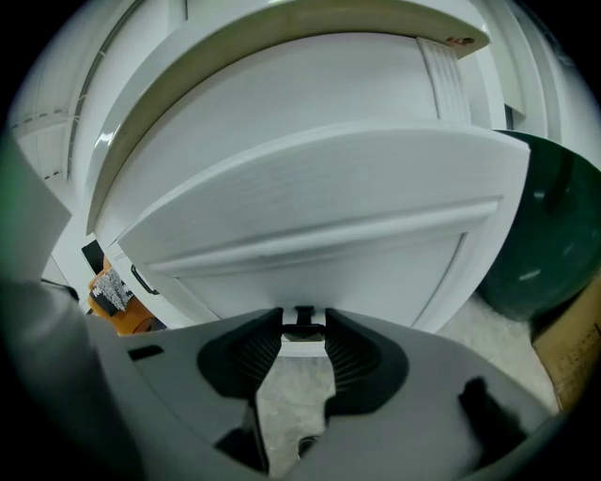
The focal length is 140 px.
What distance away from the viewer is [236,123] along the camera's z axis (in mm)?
97

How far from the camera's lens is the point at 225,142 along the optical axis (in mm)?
106

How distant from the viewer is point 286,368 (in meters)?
0.440

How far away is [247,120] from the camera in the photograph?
0.316 ft

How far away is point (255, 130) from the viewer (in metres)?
0.104

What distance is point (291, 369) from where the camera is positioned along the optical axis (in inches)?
17.25

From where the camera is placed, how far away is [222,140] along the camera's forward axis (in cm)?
10.5
